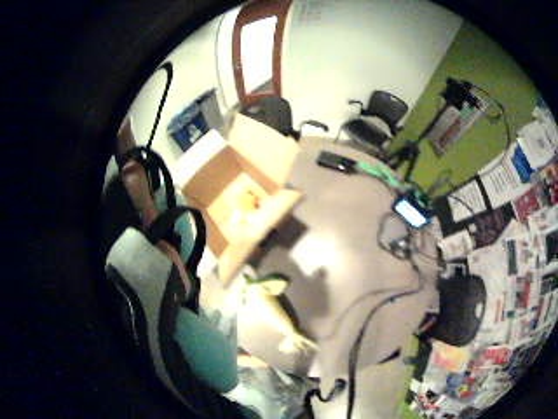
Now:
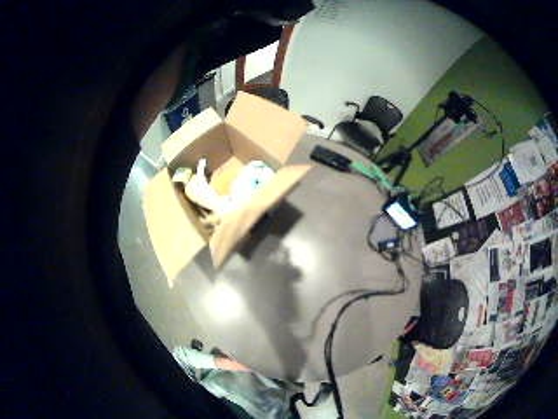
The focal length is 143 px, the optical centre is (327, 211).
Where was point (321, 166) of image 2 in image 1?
[328, 171]
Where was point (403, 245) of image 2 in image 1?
[416, 242]
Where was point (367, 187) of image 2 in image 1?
[374, 187]
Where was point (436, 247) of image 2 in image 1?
[454, 240]
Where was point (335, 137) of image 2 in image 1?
[342, 137]
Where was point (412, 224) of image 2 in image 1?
[423, 221]
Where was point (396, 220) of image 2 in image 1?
[407, 218]
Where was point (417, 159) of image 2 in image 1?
[428, 150]
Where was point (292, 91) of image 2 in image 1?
[293, 97]
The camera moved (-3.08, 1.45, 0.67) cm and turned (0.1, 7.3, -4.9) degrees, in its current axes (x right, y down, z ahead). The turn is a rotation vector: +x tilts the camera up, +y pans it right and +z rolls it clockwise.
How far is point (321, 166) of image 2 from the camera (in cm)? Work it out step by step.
In image 1: (328, 171)
Lens distortion: small
With the camera's turn undone = (328, 171) rotated by (-0.1, -7.3, 4.9) degrees = (313, 170)
Disparity in x = 313 - 321 = -8 px, too small to triangulate
Depth by eye ≈ 50.2 cm
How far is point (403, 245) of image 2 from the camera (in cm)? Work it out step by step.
In image 1: (416, 242)
Lens distortion: too large to triangulate
Depth by eye ≈ 47.8 cm
